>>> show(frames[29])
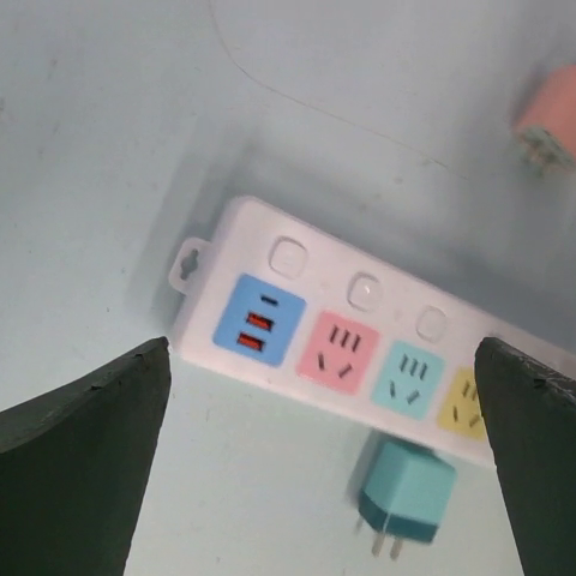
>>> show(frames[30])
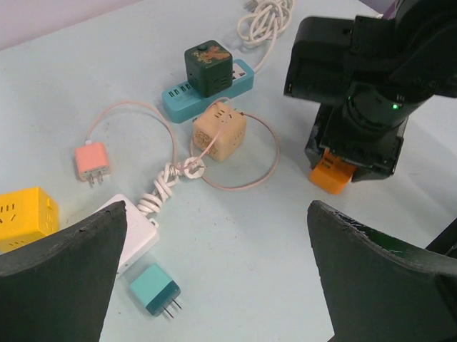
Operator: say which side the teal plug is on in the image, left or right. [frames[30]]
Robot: left
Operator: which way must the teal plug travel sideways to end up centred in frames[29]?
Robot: left
